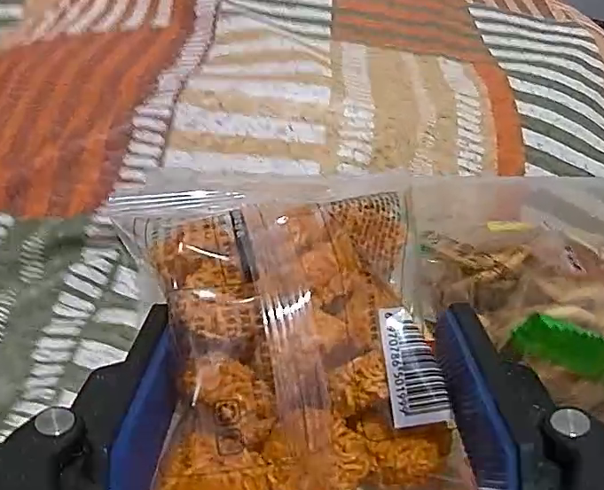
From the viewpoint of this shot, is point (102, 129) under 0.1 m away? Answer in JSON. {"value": false}
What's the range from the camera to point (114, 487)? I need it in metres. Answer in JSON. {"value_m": 0.071}
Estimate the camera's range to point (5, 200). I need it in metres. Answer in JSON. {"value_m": 0.245}
